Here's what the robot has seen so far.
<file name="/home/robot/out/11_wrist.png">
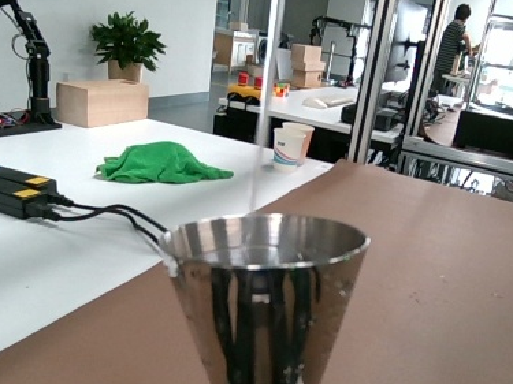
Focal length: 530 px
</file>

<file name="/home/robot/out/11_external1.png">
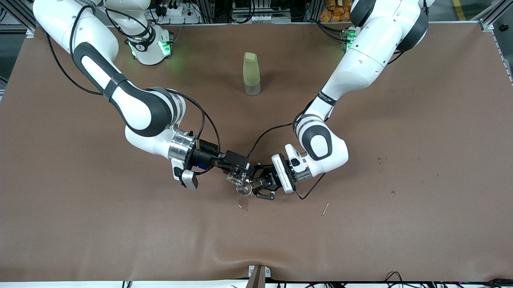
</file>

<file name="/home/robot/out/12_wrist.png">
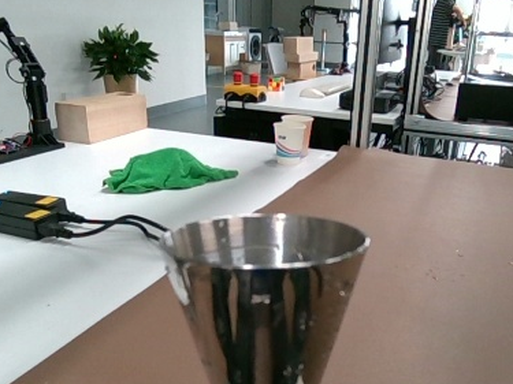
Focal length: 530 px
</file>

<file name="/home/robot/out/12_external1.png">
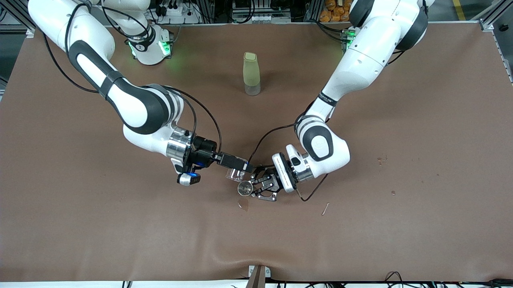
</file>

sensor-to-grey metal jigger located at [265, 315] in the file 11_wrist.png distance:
10.4 cm
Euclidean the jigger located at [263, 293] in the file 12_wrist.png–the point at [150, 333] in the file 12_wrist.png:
44.5 cm
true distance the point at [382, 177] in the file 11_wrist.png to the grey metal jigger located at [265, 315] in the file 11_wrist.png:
115.7 cm
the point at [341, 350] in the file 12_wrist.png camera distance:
48.7 cm
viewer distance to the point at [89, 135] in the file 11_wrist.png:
125.5 cm
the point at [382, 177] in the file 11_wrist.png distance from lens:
122.3 cm
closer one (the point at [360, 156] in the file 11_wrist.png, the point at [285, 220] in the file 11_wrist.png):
the point at [285, 220] in the file 11_wrist.png
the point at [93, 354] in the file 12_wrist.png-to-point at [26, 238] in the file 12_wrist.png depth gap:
28.8 cm
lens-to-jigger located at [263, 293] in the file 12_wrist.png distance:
10.0 cm
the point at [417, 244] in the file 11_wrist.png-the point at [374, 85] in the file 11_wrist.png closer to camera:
the point at [417, 244] in the file 11_wrist.png
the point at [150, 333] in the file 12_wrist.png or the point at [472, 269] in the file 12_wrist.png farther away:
the point at [472, 269] in the file 12_wrist.png
